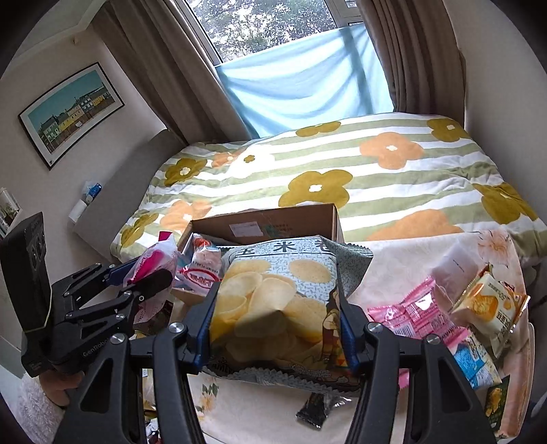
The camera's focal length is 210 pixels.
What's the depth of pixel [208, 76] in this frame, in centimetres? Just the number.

107.0

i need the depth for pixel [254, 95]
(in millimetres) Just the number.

1296

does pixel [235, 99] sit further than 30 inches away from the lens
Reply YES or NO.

YES

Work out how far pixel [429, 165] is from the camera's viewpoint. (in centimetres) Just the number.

63.2

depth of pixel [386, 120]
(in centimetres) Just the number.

88.9

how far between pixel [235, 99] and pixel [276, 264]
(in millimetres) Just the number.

1634

